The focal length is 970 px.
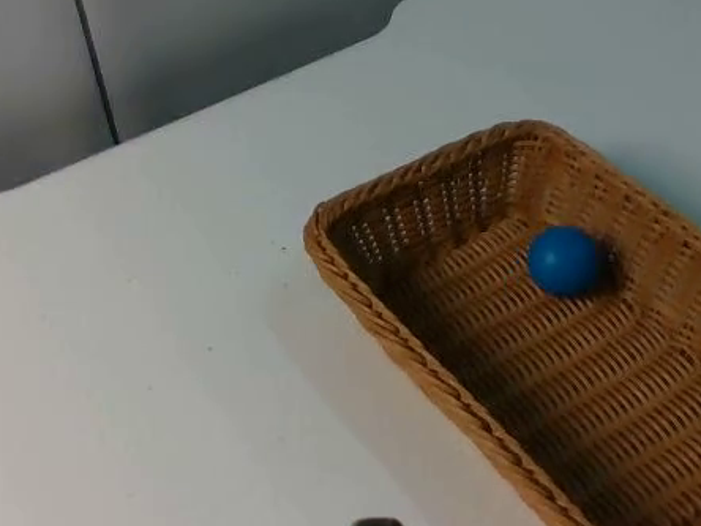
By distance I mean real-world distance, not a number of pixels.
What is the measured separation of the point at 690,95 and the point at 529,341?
0.297 meters

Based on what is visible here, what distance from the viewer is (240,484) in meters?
0.531

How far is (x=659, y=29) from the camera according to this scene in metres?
0.833

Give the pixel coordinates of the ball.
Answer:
(566, 259)

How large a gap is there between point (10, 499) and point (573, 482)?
30.6 centimetres

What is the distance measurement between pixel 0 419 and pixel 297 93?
0.354 metres

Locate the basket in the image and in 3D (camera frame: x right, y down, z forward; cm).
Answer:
(419, 357), at (3.7, 5.1, 52.2)

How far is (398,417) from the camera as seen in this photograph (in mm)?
557

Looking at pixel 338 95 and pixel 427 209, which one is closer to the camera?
pixel 427 209

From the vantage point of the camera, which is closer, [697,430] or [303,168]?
[697,430]

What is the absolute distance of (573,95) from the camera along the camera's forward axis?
772 millimetres

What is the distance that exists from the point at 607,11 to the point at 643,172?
219mm

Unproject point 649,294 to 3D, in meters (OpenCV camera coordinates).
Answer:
(0.187, 0.020, 0.603)

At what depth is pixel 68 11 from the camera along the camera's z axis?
2.359 ft

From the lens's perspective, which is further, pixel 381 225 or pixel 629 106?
pixel 629 106

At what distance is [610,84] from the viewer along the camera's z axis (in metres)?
0.780

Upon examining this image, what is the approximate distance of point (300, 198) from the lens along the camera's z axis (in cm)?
69.9

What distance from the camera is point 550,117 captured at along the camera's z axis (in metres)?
0.753

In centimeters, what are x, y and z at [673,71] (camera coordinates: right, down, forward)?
(26.1, -15.4, 78.9)
